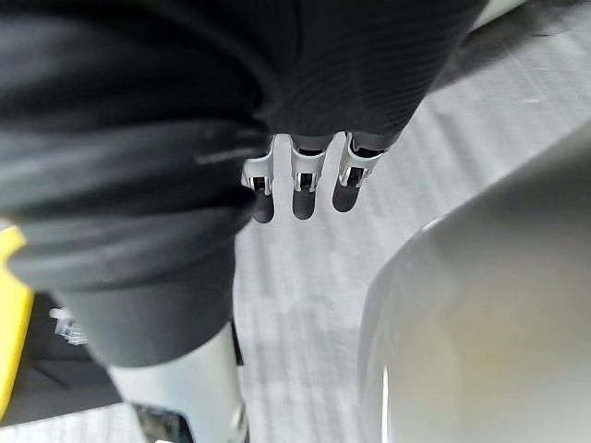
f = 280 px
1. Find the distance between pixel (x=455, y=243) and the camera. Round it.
17 cm
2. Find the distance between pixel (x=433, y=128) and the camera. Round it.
65 cm
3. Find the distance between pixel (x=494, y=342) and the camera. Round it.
14 cm
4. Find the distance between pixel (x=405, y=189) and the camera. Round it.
64 cm
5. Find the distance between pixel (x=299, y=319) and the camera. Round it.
65 cm
